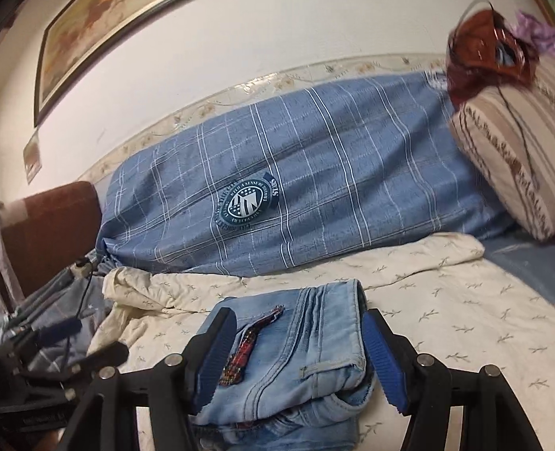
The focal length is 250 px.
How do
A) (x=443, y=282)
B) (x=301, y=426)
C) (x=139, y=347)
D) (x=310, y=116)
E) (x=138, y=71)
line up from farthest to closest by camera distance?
(x=138, y=71)
(x=310, y=116)
(x=139, y=347)
(x=443, y=282)
(x=301, y=426)

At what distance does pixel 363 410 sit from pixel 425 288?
19.7cm

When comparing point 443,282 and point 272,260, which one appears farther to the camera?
point 272,260

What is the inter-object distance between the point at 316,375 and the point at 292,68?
0.905 m

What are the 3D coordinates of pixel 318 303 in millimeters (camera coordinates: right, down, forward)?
(46, 88, 266)

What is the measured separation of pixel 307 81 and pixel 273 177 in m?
0.466

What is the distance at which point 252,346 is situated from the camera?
234mm

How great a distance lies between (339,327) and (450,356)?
4.96 inches

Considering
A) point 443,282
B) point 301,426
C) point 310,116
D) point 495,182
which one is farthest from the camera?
point 310,116

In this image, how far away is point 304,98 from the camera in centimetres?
56.4

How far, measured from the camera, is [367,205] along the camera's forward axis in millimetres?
480

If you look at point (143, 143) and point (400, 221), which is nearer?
point (400, 221)

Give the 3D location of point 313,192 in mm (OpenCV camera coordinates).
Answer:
(77, -72, 520)

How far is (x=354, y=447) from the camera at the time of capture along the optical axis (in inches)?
5.35

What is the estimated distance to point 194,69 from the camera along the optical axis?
31.08 inches

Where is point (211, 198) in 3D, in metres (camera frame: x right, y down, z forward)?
(-0.164, -0.069, 0.589)

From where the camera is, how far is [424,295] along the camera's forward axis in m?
0.278

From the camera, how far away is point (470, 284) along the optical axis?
0.266 metres

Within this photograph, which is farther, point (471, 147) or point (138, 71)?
point (138, 71)

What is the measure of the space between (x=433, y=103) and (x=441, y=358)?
22.55 inches

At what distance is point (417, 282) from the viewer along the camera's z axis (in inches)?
12.32

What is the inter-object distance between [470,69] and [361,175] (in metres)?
0.369

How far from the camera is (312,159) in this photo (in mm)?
536
